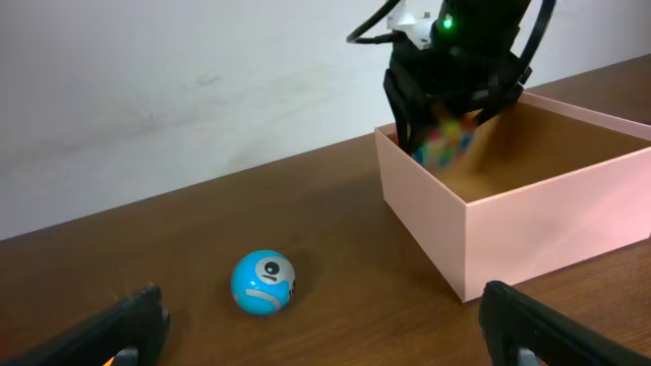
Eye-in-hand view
What's the grasp width for the blue ball? I need it in cm.
About 5.6cm.

distance from camera to the blue ball? I need it in cm.
About 28.7cm.

